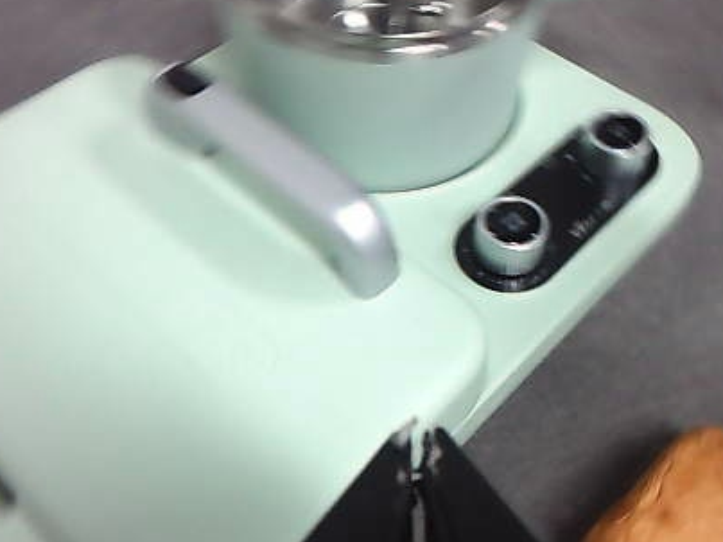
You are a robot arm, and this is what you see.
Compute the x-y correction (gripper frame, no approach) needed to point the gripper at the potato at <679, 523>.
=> 10.3 cm right and 14.1 cm down
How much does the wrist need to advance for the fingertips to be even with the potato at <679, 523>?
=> 16.4 cm
